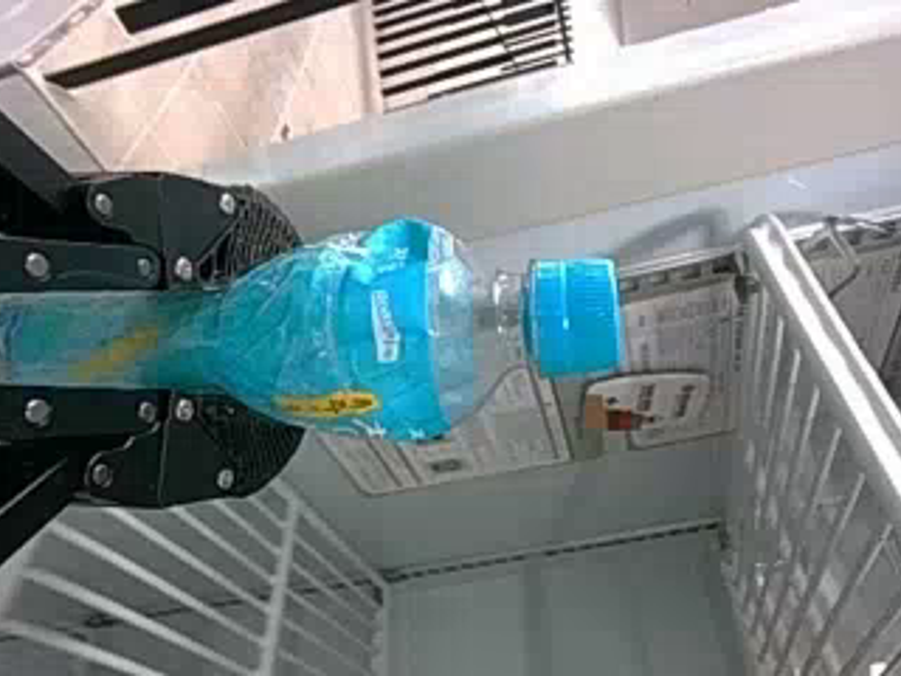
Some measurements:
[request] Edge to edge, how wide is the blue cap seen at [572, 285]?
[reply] 17 mm
